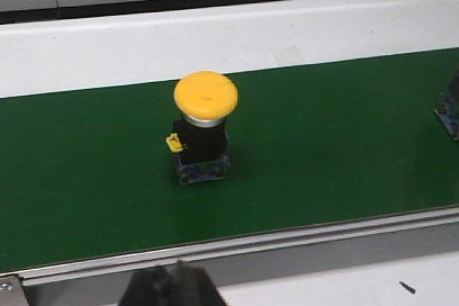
The yellow button at (206, 96) is approximately 3.8 cm in width.
